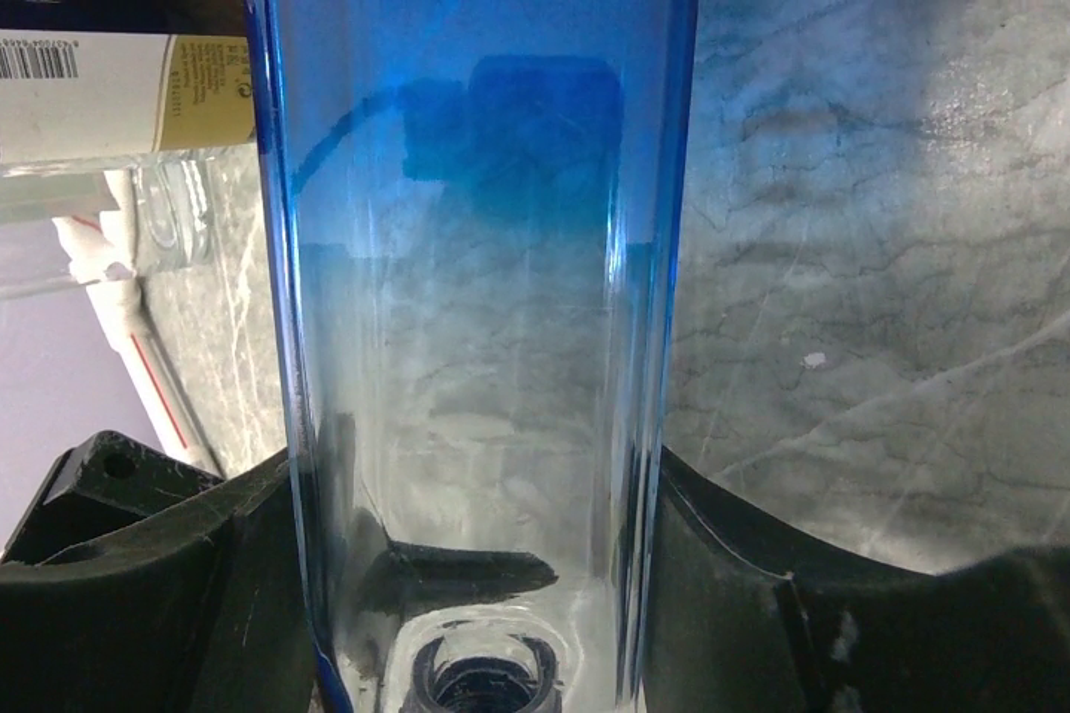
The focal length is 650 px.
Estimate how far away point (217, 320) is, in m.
0.42
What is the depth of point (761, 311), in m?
0.14
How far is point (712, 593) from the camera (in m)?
0.08
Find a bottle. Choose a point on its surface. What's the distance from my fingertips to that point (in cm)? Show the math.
Where the fingertips would meet: pixel (483, 434), depth: about 14.9 cm
Bottle: pixel (471, 122), depth: about 9.1 cm
Forward = object depth - fingertip depth = 9.1 - 14.9 = -5.8 cm
Right of the fingertips: about 0.1 cm
Down from the fingertips: about -5.1 cm
Straight-line distance = sqrt(forward^2 + right^2 + down^2) = sqrt((-5.8)^2 + 0.1^2 + (-5.1)^2) = 7.7 cm
